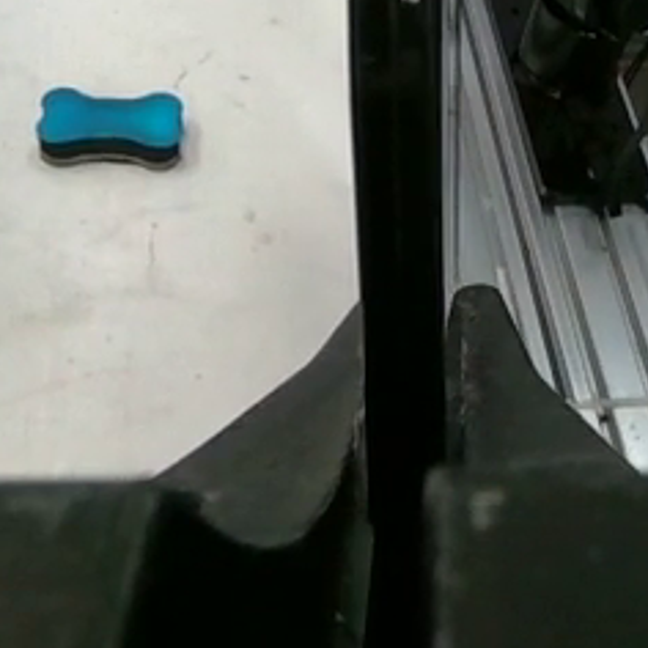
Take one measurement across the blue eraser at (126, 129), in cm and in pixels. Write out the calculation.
True span ≈ 7.4 cm
Edge pixels: (37, 126), (185, 131)
Span in the image = √((185 − 37)² + (131 − 126)²) = 148 px
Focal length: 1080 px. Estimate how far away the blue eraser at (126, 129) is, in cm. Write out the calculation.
Depth = focal length × true span / span in the image = 1080 × 7.4 / 148 = 54.0 cm
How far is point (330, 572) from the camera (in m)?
0.07
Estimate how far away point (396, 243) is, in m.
0.08
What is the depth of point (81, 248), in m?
0.54
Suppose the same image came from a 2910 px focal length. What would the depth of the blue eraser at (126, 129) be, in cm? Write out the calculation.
Depth = focal length × true span / span in the image = 2910 × 7.4 / 148 = 145.5 cm
